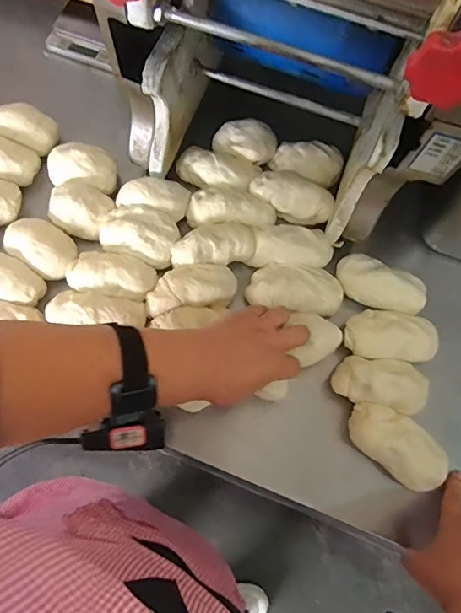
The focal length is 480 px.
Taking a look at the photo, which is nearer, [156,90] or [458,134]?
[458,134]

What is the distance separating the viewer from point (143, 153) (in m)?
0.54

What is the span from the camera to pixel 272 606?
1.16 metres

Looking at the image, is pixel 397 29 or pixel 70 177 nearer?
pixel 397 29

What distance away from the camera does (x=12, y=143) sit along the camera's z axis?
22.02 inches

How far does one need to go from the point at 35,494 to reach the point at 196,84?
1.756 feet

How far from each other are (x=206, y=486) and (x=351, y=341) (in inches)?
33.84

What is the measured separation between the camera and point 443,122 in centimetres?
35.4

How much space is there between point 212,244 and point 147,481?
923 mm

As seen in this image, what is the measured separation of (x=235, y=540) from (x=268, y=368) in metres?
0.91

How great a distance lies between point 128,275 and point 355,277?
24.9 centimetres

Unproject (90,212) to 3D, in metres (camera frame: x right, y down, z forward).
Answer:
(-0.158, -0.107, 0.537)

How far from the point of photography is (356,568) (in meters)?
1.21

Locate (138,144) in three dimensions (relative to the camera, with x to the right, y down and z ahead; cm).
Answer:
(-10.3, -18.1, 53.6)

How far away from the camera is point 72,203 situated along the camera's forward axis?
53.1cm

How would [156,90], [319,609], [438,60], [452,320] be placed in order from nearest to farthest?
[438,60], [156,90], [452,320], [319,609]

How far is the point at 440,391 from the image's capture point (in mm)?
781

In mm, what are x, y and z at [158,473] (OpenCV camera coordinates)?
(-191, 441, 1264)

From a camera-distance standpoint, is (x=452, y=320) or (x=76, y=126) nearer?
(x=76, y=126)

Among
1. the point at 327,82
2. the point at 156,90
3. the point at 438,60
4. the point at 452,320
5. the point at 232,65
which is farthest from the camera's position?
the point at 452,320

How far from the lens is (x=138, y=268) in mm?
526

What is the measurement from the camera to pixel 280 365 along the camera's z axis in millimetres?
453

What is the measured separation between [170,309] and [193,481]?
868mm
